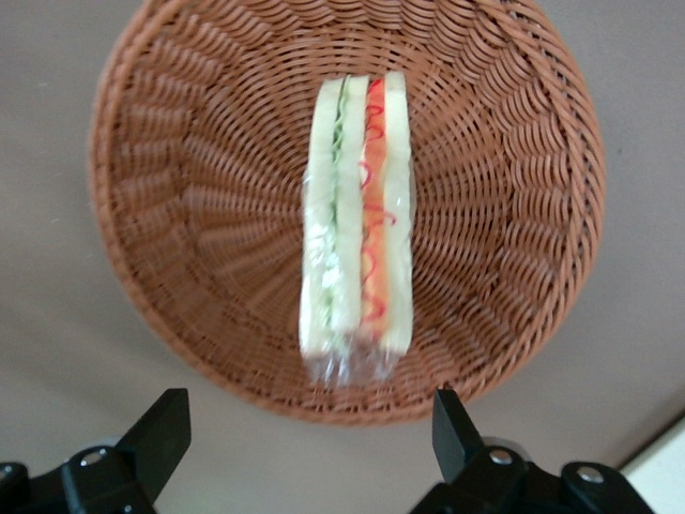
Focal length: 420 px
Question: Give me the depth of the sandwich at (359, 214). A rough figure will do. Reply in plain English.
Answer: In this image, the depth of the sandwich at (359, 214) is roughly 0.19 m.

Question: Give me the depth of the spot at (1, 223). A rough figure will do. Reply in plain English.
Answer: In this image, the depth of the spot at (1, 223) is roughly 0.33 m.

Question: Give me the depth of the basket at (193, 214). A rough figure will do. Reply in plain English.
Answer: In this image, the depth of the basket at (193, 214) is roughly 0.29 m.

